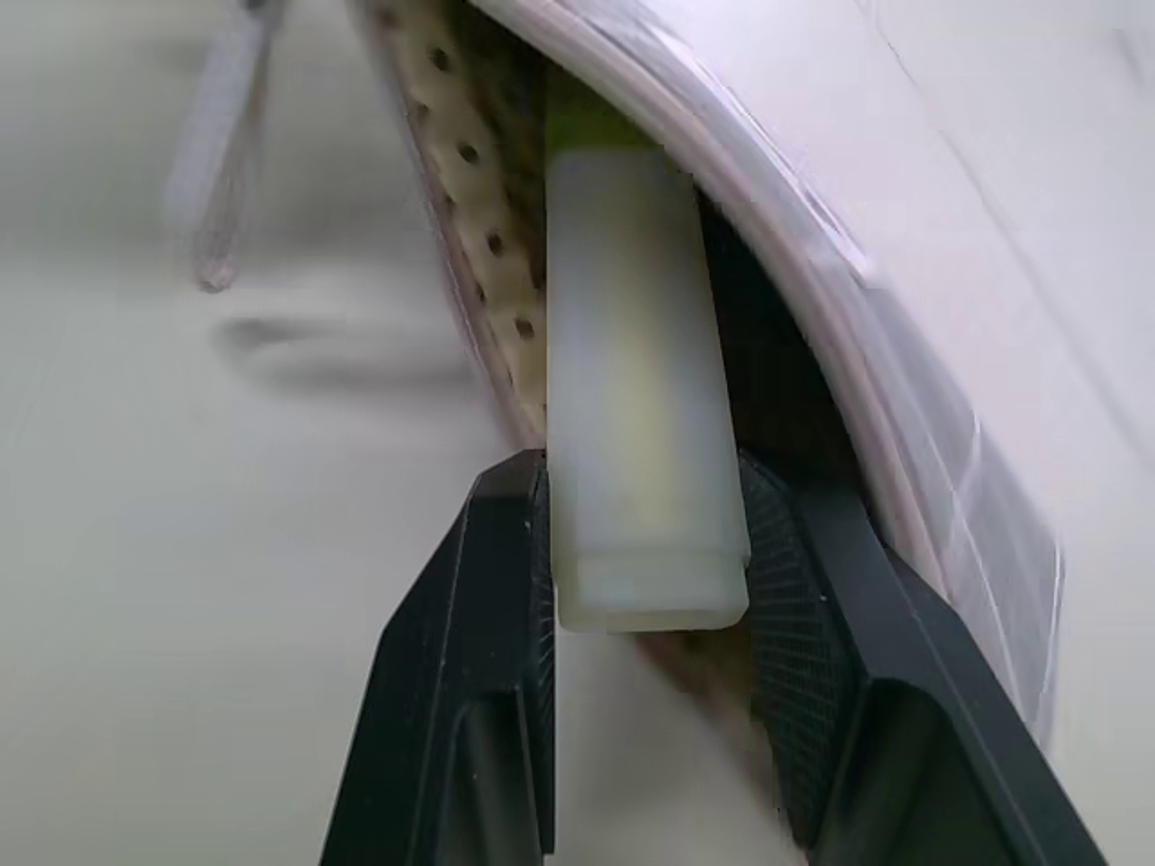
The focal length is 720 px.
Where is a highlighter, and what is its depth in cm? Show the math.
Location: (630, 415)
Edge pixels: (547, 352), (720, 346)
Span in the image = sqrt((720 - 547)^2 + (352 - 346)^2) = 173 px
Physical span ≈ 2.3 cm
Depth = focal length * physical span / span in the image = 720 * 2.3 / 173 = 9.6 cm
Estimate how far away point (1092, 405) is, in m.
0.243
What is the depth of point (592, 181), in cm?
10.9
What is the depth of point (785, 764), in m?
0.071
